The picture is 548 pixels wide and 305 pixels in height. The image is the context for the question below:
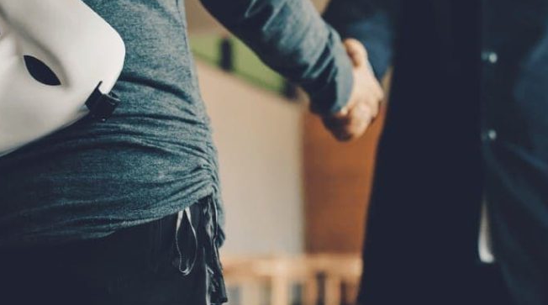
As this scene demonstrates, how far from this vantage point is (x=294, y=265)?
6.96 metres

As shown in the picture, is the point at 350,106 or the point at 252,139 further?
the point at 252,139

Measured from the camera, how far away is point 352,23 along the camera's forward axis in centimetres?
157

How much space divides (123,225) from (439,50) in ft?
2.74

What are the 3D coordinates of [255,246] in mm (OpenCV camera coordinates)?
(-162, 845, 8185)

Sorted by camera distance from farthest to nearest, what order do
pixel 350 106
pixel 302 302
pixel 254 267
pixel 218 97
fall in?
pixel 302 302 > pixel 218 97 > pixel 254 267 > pixel 350 106

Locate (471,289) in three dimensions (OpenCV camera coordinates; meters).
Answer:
(0.30, 0.21, 1.40)

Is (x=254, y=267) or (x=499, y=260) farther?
(x=254, y=267)

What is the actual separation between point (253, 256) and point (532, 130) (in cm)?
622

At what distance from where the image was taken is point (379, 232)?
4.93 ft

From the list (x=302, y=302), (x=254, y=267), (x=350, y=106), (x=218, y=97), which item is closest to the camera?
(x=350, y=106)

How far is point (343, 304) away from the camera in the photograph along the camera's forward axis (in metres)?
9.19

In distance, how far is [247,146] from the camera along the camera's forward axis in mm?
8103

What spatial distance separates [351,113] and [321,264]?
5.84 m

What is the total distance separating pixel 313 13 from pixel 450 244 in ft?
1.68

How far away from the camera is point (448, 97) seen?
1.46 meters

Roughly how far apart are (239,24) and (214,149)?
0.17 m

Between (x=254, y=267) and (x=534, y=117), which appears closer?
(x=534, y=117)

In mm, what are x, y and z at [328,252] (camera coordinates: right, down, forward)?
(602, 1111, 10117)

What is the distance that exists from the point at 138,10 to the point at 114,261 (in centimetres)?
22

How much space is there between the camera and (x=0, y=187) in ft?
2.50

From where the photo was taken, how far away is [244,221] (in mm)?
7780

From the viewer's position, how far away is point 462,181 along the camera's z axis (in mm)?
1443
